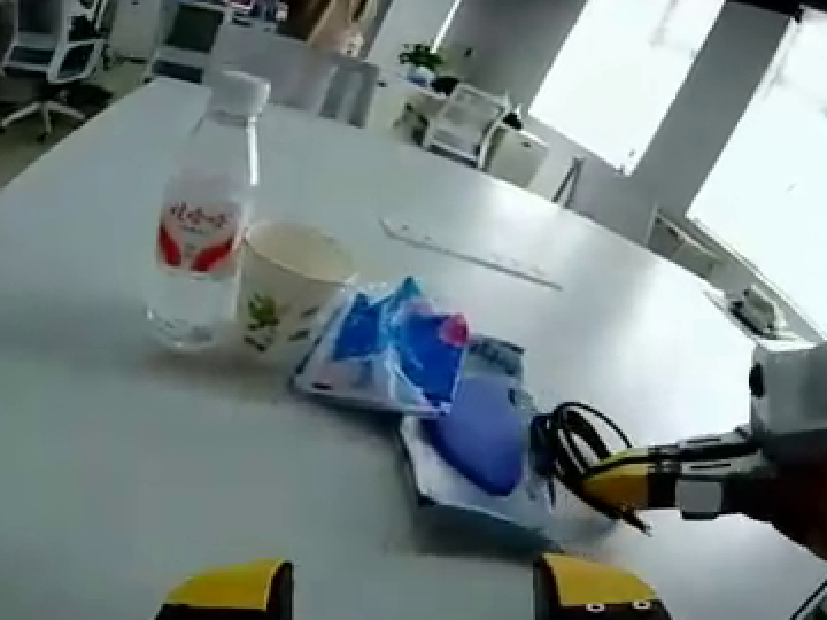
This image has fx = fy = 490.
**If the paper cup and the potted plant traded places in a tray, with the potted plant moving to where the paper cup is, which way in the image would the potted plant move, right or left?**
left

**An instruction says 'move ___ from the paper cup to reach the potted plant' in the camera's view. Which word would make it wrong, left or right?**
left

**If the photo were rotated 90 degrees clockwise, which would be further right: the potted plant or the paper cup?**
the potted plant

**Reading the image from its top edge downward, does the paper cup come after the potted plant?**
yes

